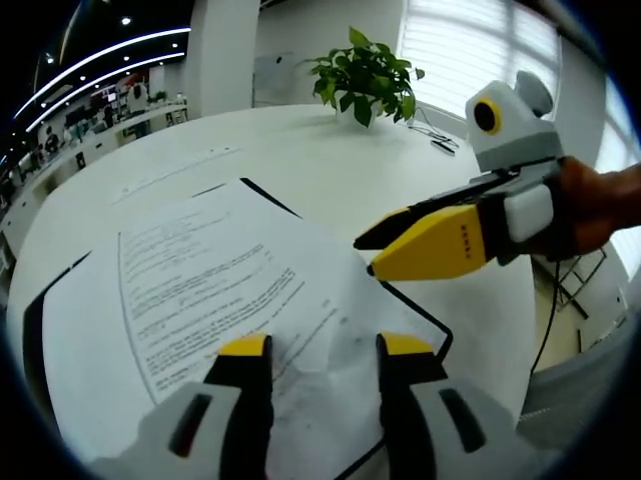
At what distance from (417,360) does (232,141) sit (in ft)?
1.718

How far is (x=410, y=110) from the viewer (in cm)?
60.0

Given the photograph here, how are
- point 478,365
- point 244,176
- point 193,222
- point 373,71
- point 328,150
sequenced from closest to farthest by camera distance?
point 478,365 < point 193,222 < point 244,176 < point 328,150 < point 373,71

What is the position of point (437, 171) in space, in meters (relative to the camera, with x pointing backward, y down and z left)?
(-0.431, -0.164, -0.272)

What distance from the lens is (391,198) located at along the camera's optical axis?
0.956ft

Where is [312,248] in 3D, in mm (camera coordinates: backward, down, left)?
(-187, 7, 9)

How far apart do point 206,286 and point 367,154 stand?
41.0 cm

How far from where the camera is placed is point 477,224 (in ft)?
0.210

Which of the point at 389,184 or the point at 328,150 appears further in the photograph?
the point at 328,150

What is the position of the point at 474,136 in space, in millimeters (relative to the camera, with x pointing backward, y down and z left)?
(-122, -84, -121)

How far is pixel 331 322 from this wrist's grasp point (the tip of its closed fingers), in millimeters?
20

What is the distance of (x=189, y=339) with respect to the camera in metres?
0.109

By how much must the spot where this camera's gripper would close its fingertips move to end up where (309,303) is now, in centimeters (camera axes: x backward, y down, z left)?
(-2.9, -1.4, 1.3)

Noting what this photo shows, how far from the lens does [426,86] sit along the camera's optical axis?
150.3 centimetres

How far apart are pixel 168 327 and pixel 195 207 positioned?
15.1 centimetres

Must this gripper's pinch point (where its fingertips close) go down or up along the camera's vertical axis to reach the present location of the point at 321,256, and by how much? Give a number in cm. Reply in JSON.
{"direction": "up", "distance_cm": 4.5}

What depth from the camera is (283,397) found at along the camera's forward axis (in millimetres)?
94

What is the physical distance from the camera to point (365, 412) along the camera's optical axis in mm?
90

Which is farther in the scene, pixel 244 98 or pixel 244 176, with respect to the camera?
pixel 244 98

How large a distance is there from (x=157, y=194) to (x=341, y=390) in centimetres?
33.9

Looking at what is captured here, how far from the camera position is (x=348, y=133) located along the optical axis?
0.564 m

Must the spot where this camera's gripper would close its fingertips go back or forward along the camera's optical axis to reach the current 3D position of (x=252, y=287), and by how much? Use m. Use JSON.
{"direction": "forward", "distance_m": 0.033}

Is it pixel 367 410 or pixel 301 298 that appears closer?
pixel 367 410

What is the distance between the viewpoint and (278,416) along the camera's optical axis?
0.085 meters

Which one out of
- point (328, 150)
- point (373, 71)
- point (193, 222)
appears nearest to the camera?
point (193, 222)

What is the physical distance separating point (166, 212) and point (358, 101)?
22.72 inches

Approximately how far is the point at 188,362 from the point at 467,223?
0.165 meters
